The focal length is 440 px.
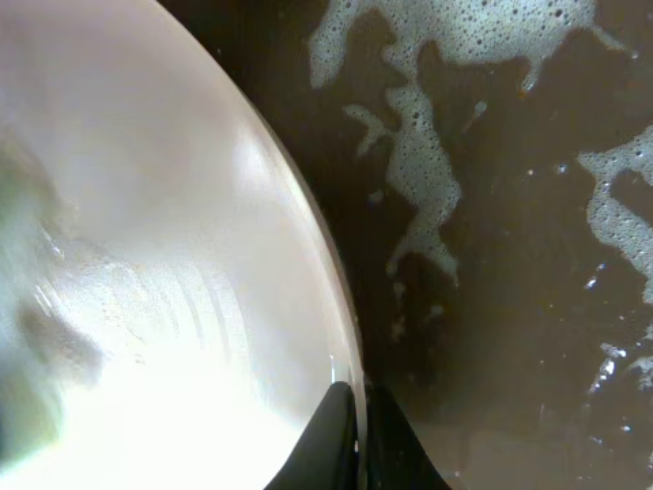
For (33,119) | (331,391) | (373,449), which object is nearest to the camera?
(373,449)

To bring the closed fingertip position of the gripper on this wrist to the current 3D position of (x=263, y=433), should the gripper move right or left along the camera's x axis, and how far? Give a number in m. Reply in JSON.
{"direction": "left", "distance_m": 0.022}

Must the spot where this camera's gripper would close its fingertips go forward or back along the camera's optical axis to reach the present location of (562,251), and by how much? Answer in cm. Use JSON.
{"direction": "back", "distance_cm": 1.9}

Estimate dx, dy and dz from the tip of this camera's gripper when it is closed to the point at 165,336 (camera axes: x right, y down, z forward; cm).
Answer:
(-4.7, -1.2, 1.8)

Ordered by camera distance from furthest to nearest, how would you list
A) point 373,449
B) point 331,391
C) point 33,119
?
point 33,119, point 331,391, point 373,449

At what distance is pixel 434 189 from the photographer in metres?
0.082

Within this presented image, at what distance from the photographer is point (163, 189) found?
10.0cm

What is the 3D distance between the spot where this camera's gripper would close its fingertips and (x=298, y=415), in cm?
1.8

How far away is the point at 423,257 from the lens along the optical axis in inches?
3.40

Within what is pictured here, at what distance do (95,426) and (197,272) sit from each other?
66mm

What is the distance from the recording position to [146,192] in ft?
0.335

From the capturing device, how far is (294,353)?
0.325ft

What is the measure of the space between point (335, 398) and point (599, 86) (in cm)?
7.1

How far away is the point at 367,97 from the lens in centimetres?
8.3

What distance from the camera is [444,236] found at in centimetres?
8.4

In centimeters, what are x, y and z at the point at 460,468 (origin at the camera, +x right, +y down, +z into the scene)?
(3.0, 4.9, 9.5)

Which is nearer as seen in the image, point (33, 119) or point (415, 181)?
point (415, 181)

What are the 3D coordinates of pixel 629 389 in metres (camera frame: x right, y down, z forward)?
(0.056, 0.027, 0.077)

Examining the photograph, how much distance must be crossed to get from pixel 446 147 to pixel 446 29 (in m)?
0.020

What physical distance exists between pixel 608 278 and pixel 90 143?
4.39 inches

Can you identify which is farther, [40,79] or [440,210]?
[40,79]

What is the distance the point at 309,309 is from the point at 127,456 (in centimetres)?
7.9

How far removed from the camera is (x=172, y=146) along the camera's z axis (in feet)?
0.316

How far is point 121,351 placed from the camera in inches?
4.72

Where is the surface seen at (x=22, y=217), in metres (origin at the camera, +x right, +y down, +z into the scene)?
(-0.079, -0.007, 0.120)

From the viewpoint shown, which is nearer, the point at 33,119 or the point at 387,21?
the point at 387,21

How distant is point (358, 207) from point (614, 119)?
0.047 metres
